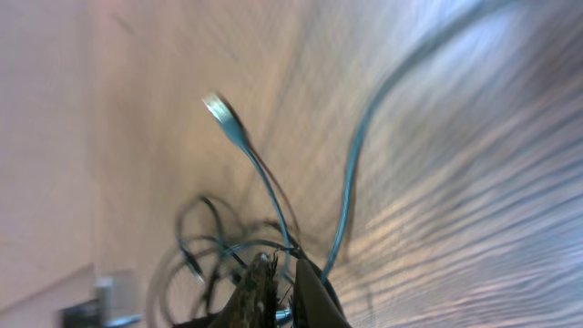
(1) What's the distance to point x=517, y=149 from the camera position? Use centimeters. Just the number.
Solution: 13.7
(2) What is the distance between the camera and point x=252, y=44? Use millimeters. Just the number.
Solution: 207
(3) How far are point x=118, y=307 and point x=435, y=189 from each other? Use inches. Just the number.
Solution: 9.5
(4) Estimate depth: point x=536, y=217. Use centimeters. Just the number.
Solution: 14.2
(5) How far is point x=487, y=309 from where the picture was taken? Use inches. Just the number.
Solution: 6.9
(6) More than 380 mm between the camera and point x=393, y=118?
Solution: No
